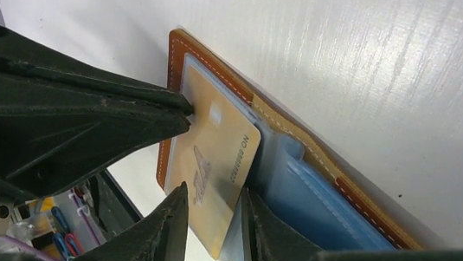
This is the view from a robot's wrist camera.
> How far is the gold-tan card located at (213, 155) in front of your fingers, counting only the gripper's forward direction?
1.4 centimeters
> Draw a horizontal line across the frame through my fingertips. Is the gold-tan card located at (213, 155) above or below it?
above
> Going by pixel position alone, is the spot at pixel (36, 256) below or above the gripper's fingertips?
below
